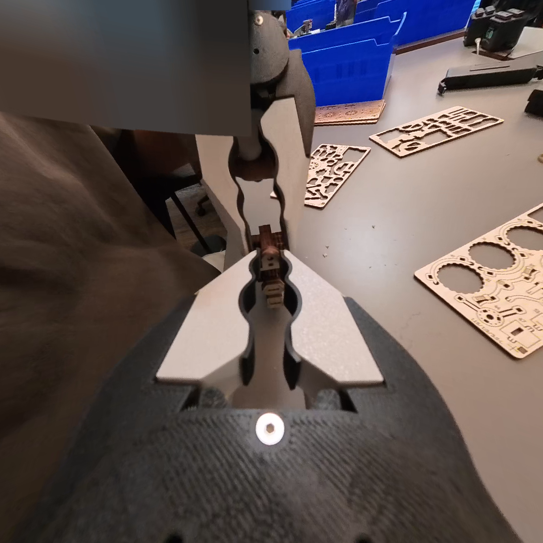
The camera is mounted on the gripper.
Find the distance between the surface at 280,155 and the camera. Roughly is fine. Close to 6 inches.
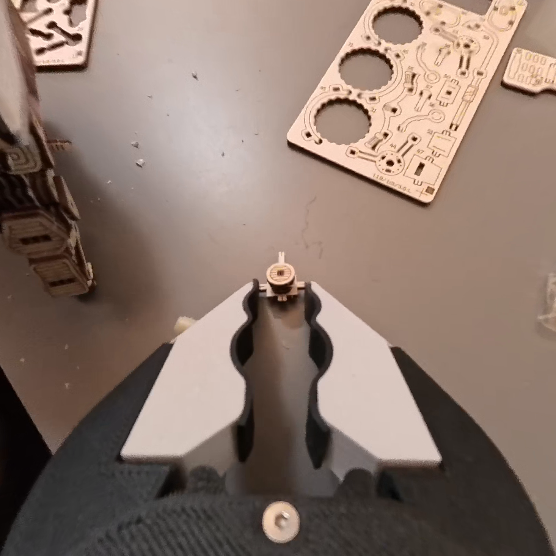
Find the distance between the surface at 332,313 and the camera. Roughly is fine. Close to 4 inches.
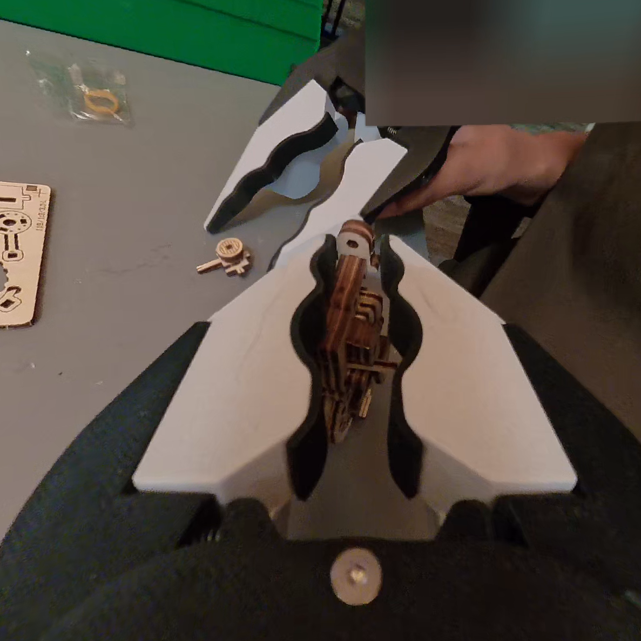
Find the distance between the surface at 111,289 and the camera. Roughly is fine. Close to 8 inches.
